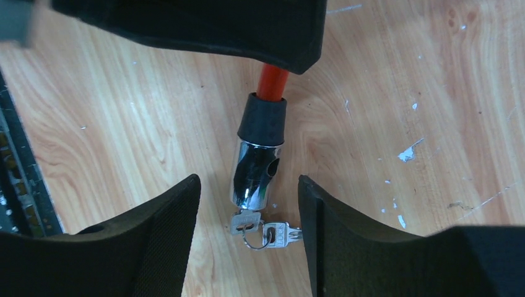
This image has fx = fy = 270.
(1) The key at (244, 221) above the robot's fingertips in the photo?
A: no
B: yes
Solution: A: no
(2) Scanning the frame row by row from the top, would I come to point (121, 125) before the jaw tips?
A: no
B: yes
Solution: B: yes
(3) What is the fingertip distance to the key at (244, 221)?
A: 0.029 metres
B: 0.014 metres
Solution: A: 0.029 metres
